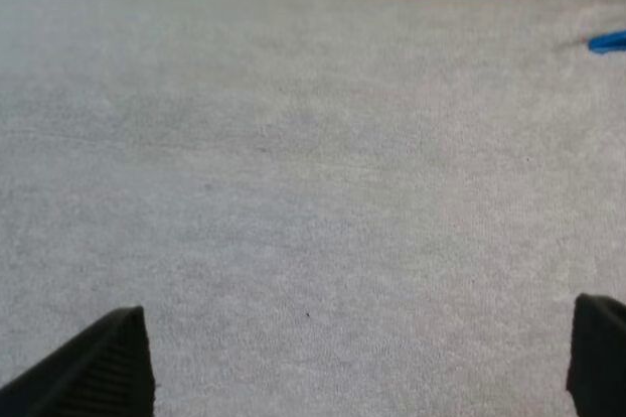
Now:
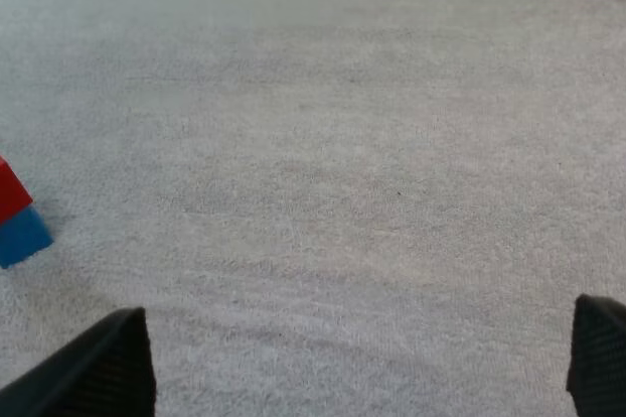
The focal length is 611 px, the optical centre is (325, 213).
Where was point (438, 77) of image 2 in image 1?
[356, 151]
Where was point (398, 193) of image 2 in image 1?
[306, 314]
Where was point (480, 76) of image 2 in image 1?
[400, 152]
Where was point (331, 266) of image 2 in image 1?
[233, 413]
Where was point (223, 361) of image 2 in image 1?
out of view
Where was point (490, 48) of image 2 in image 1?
[412, 113]
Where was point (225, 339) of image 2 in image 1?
out of view
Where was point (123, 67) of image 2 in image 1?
[5, 113]
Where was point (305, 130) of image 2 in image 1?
[211, 219]
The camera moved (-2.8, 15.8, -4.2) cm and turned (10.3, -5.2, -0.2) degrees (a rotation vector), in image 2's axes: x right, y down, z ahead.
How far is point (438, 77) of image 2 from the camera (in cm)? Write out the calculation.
Same point in image 1: (356, 151)
Lens distortion: small
With the camera's turn undone = (356, 151) rotated by (-10.3, 5.2, 0.2) degrees = (412, 261)
Disparity in y = 261 − 77 = 184 px
Pixels from centre = 261 − 213 = 48 px
Depth = (focal length × move down − pixels from centre × move ahead) ÷ disparity = (611 × 15.8 − 48 × (-4.2)) ÷ 184 = (9653.8 − (-201.6)) ÷ 184 = 9855.4 ÷ 184 = 53.6 cm
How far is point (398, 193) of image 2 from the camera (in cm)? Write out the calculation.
Same point in image 1: (306, 314)
Lens distortion: small
With the camera's turn undone = (306, 314) rotated by (-10.3, 5.2, 0.2) degrees = (362, 432)
Disparity in y = 432 − 193 = 239 px
Pixels from centre = 432 − 213 = 219 px
Depth = (focal length × move down − pixels from centre × move ahead) ÷ disparity = (611 × 15.8 − 219 × (-4.2)) ÷ 239 = (9653.8 − (-919.8)) ÷ 239 = 10573.6 ÷ 239 = 44.2 cm
